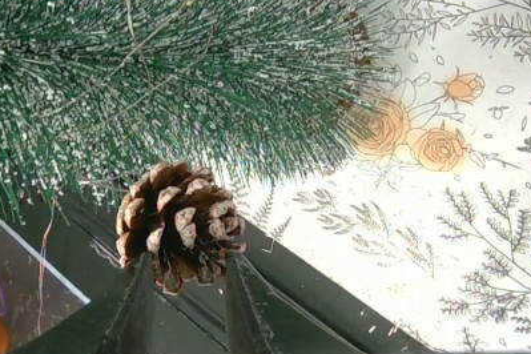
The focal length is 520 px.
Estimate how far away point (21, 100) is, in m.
0.158
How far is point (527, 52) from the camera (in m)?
0.289
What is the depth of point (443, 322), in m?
0.337
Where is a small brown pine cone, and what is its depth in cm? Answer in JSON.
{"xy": [178, 226], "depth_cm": 14.4}
